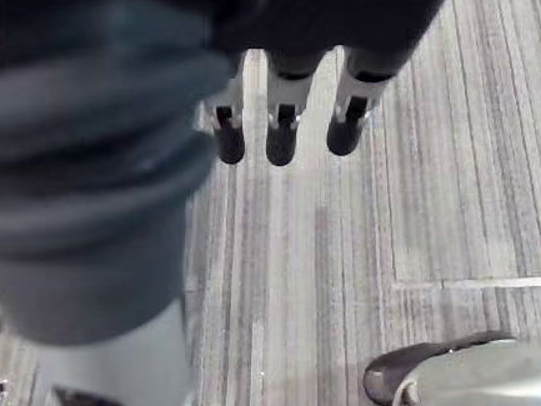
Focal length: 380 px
Give a pixel on the grey plank floor, and its distance along the optical axis in inches. If something is missing from the image, reply NOT_FOUND.
x=484, y=140, 20.5 inches

Please tell me the depth of pixel x=216, y=319 as seen from the camera.
It's roughly 22.7 inches from the lens.

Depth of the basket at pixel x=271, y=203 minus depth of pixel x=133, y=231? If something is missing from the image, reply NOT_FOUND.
NOT_FOUND

How far is pixel x=397, y=214 located from pixel x=211, y=29?
About 20.3 inches apart.

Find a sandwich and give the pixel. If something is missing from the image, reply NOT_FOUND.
NOT_FOUND

